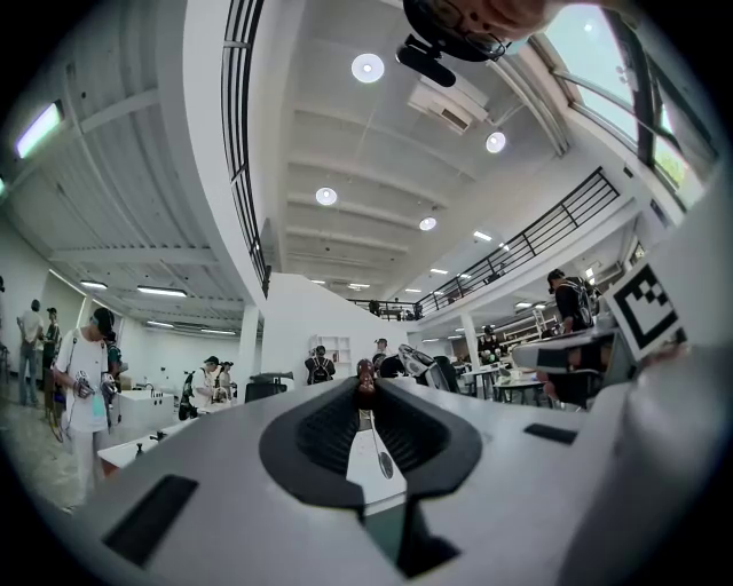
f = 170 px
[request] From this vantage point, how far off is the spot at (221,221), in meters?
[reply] 1.44
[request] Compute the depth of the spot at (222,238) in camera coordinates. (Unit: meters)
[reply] 1.53
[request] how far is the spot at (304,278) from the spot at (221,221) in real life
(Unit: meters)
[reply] 3.55
